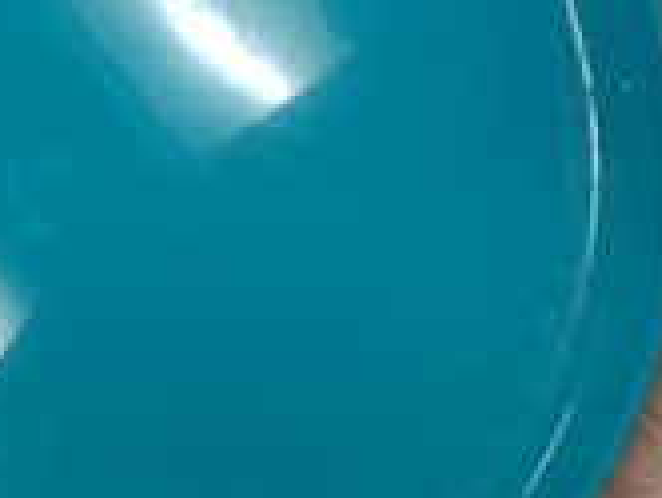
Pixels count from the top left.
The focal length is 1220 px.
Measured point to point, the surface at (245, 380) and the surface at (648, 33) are seven centimetres apart.
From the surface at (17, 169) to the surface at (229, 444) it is five centimetres.
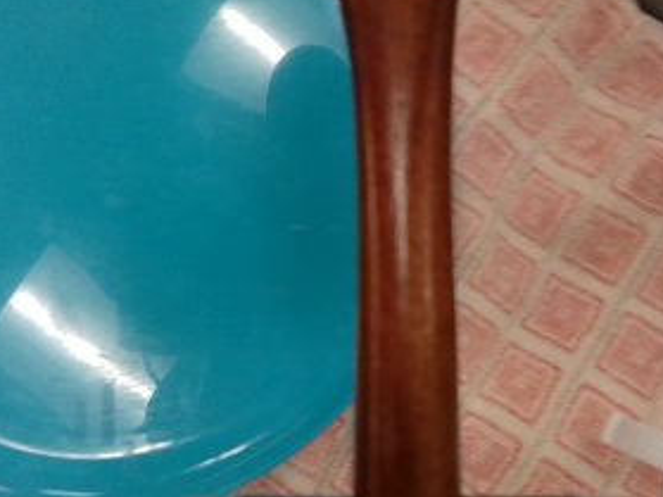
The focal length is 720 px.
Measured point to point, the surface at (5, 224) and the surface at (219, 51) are seven centimetres apart.
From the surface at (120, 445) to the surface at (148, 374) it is two centimetres.
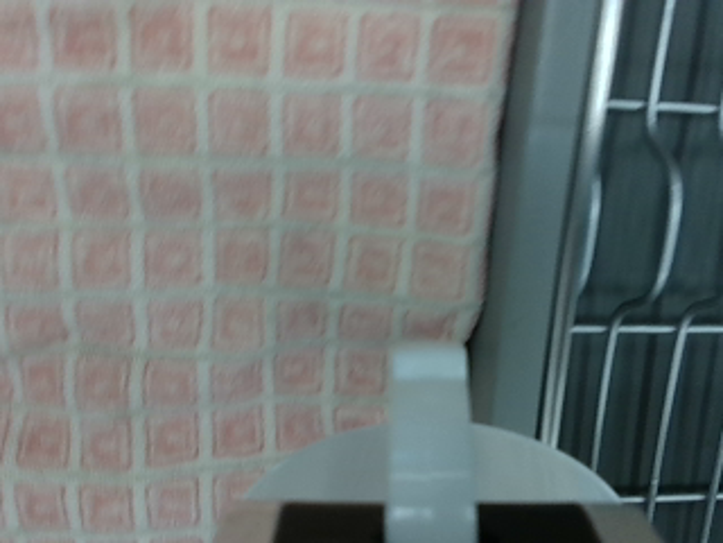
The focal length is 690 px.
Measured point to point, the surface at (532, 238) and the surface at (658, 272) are thirteen centimetres apart.
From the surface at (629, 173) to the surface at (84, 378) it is twenty-three centimetres.
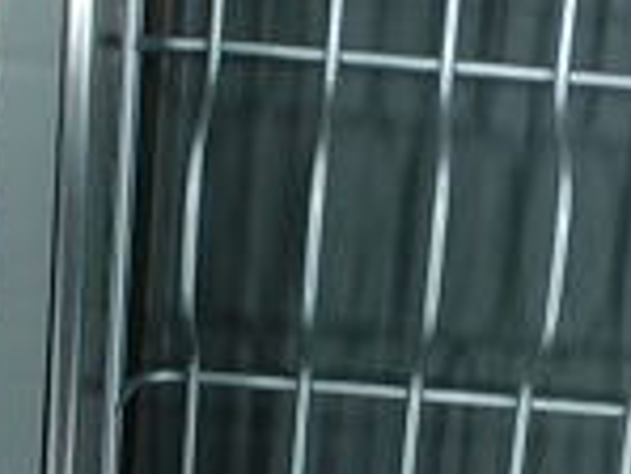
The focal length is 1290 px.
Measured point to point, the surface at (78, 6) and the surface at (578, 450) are twenty centimetres apart.
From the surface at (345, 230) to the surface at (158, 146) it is six centimetres.
